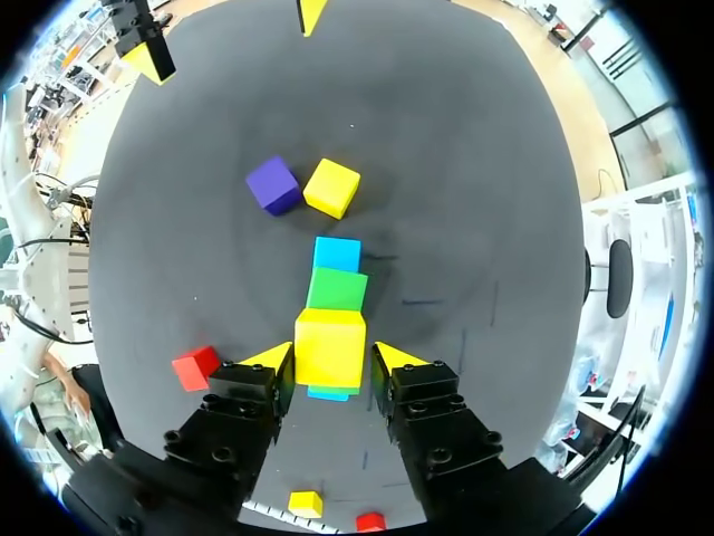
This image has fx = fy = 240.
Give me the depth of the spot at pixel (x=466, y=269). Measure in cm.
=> 18.4 cm or so.
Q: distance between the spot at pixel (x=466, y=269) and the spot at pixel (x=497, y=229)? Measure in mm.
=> About 52 mm apart.
